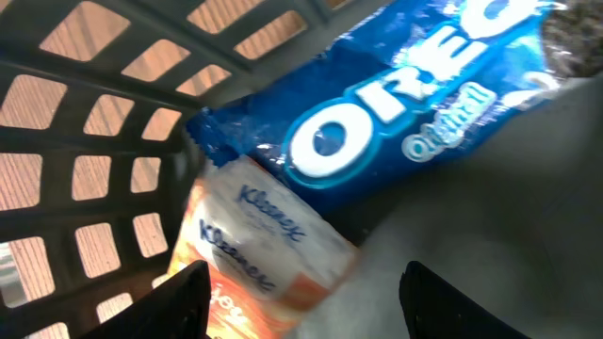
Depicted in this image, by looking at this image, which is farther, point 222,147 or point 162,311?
point 222,147

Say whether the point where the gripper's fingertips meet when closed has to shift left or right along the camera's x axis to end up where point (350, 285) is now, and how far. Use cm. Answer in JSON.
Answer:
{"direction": "right", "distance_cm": 2.1}

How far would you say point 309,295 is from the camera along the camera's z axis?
0.088 metres

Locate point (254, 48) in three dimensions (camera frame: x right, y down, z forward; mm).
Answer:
(-19, -46, 116)

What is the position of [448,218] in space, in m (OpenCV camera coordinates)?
(0.055, 0.019, 0.115)

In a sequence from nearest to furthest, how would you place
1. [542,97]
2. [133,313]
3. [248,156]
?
[133,313] < [542,97] < [248,156]

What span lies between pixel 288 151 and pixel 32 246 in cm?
9.3

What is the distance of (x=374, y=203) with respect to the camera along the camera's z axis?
0.125 metres

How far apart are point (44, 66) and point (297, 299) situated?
9.9 cm

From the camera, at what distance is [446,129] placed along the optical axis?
0.097 metres

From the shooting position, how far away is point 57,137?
10.5 centimetres

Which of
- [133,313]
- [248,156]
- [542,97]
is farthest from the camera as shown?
[248,156]

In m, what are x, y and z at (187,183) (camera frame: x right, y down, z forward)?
(-0.058, 0.007, 0.154)

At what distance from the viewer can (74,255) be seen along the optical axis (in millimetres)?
113

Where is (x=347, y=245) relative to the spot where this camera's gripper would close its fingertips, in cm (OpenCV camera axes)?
(1.5, -0.9, 0.5)

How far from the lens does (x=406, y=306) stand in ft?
0.298

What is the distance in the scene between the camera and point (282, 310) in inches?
3.66

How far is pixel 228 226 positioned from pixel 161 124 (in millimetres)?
70

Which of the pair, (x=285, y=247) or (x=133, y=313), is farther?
(x=285, y=247)

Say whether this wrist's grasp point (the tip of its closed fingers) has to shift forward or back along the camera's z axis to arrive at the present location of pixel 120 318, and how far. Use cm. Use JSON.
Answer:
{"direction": "back", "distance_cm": 3.4}

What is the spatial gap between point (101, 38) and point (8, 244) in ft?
0.240

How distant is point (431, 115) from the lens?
0.098 meters

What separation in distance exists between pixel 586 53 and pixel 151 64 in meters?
0.128

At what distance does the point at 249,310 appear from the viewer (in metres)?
0.103

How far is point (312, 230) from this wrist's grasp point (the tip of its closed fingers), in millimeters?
15

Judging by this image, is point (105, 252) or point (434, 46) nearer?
point (434, 46)

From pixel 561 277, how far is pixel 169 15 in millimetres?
151
